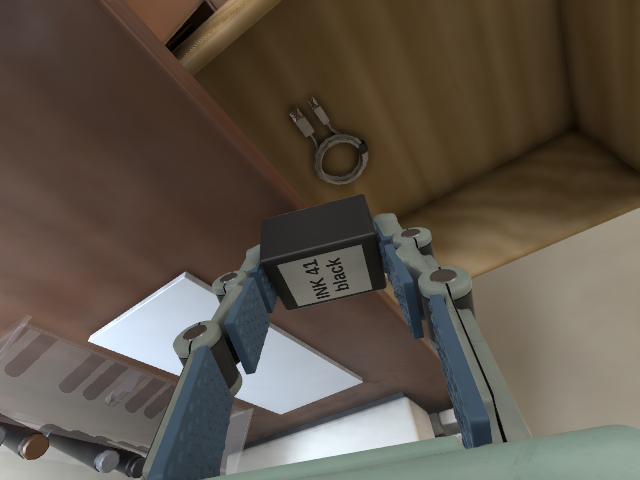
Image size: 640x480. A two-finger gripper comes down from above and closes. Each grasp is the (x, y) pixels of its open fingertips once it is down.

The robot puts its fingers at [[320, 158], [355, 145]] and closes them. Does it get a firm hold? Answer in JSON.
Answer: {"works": false, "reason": "too_narrow"}

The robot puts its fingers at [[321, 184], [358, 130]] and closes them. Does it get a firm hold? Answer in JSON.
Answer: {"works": true}

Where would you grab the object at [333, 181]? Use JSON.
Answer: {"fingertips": [[307, 160], [369, 140]]}

